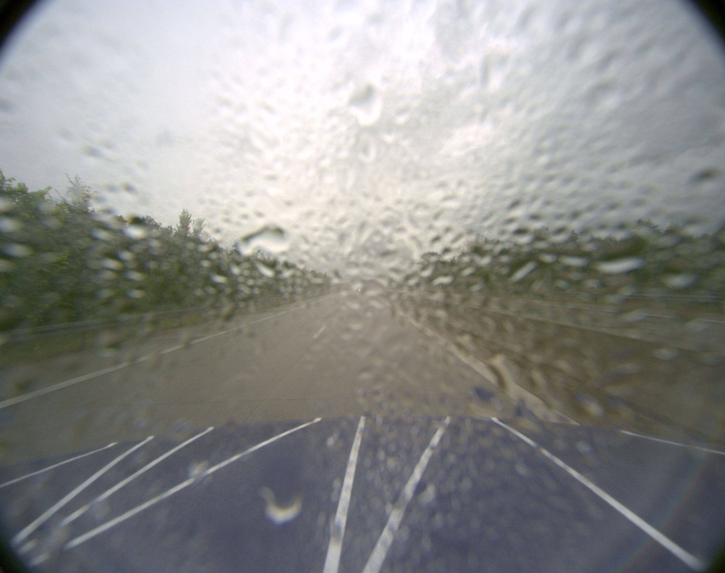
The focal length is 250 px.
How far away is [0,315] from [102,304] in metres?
4.04

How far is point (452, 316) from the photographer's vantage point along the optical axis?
30.8 ft

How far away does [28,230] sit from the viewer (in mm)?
8757

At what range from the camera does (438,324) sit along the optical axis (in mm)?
10452

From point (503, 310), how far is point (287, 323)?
522 inches

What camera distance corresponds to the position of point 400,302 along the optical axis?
70.9ft

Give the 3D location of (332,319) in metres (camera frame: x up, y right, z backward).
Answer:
(-1.55, -1.60, -12.93)

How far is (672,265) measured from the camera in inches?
605

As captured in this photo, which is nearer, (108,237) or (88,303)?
(88,303)

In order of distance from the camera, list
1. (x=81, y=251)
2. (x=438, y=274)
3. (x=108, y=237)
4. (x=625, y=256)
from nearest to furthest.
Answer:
1. (x=81, y=251)
2. (x=108, y=237)
3. (x=625, y=256)
4. (x=438, y=274)

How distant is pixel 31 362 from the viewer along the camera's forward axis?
7044mm

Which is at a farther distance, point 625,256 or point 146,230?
point 146,230

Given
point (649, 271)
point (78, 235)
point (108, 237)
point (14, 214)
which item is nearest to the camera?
point (14, 214)

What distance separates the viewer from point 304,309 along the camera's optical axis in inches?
769

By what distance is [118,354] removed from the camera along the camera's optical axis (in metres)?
7.13

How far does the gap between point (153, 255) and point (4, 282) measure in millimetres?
79630

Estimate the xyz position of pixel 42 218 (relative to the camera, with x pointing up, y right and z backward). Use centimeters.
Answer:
(239, -1092, -866)

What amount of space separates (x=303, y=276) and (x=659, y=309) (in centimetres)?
4426

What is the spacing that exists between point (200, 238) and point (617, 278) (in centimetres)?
3088

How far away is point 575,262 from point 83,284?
32.9m

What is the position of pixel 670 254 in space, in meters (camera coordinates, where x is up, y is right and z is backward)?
(2.20, 19.60, -16.25)

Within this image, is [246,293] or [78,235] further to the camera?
[246,293]

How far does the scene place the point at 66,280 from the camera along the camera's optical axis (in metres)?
9.70
